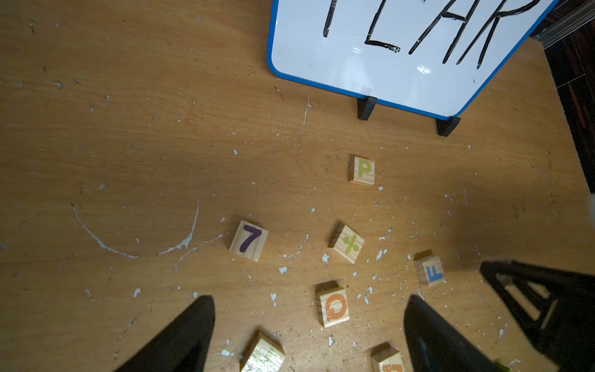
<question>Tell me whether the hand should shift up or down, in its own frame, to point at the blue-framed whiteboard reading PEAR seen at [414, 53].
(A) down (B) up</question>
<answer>B</answer>
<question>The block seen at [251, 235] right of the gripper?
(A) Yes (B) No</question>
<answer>B</answer>
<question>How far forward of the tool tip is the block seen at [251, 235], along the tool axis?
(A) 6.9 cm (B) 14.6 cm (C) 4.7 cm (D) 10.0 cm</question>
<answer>D</answer>
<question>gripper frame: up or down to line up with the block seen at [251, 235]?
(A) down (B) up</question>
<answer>A</answer>
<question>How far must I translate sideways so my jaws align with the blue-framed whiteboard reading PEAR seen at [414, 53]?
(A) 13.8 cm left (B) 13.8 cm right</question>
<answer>B</answer>
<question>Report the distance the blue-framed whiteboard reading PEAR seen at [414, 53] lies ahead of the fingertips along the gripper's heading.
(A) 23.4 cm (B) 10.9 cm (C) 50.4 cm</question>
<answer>A</answer>
